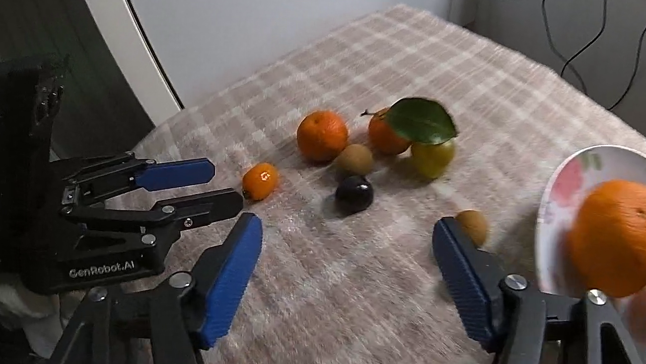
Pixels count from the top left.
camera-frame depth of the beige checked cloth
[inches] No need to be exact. Somewhere near 5 inches.
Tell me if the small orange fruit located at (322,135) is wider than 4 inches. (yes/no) no
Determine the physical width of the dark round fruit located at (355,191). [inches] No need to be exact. Close to 1 inch.
